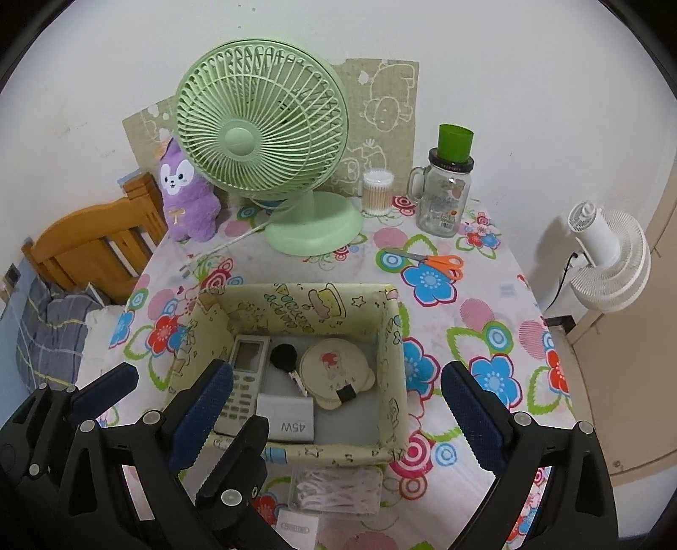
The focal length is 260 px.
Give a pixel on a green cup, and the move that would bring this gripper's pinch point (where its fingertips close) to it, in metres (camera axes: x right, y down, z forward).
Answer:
[455,142], offset (0.164, -0.241, 0.164)

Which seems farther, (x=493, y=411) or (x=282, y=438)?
(x=282, y=438)

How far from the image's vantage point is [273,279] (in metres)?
0.383

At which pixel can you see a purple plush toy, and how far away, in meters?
(184, 191), 0.387 meters

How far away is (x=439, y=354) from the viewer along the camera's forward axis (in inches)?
11.33

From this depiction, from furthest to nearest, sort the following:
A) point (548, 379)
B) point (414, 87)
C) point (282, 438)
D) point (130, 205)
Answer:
point (130, 205), point (414, 87), point (548, 379), point (282, 438)

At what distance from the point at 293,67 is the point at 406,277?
0.996 ft

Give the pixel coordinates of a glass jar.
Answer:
(444, 203)

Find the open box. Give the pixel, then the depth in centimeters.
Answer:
(392, 339), 20.5 centimeters

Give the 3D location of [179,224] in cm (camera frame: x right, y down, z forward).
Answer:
(-30.0, -12.5, 42.2)

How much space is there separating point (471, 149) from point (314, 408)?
0.530m

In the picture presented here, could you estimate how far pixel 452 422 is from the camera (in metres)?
0.235

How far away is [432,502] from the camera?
0.182 metres

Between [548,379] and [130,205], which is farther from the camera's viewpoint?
[130,205]

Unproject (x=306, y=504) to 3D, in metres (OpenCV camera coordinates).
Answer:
(-0.028, 0.201, 0.181)

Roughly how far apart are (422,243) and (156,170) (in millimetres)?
574

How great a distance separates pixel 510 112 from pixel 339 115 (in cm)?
40.1

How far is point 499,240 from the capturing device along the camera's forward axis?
16.06 inches

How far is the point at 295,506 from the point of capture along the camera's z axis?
0.593ft

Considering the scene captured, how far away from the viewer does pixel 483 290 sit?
34.0cm

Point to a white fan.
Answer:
[609,254]

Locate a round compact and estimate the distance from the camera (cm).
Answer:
(334, 372), 26.6 cm

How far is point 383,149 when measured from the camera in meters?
0.438
